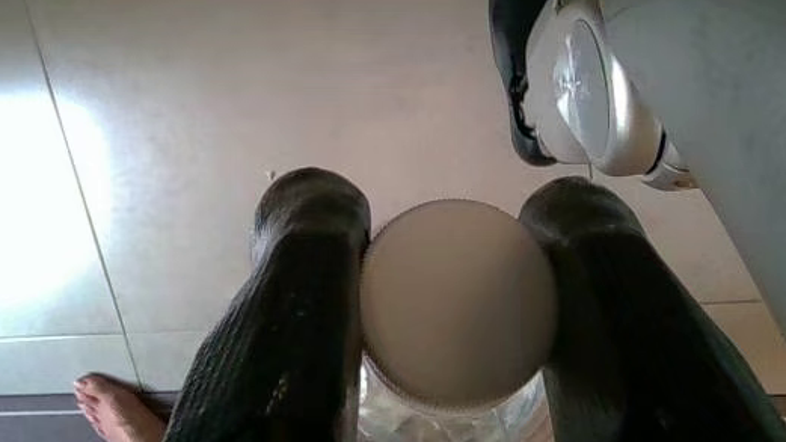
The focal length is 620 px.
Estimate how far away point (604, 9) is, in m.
0.23
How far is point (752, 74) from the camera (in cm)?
13.2
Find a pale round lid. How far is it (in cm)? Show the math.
Pixel: (457, 308)
Opposite edges: (458, 201), (458, 408)
Size in the image = 408 − 201 = 207 px
Physical size ≈ 2.6 cm
Depth = focal length × physical size / size in the image = 620 × 2.6 / 207 = 7.8 cm
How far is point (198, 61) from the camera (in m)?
0.66
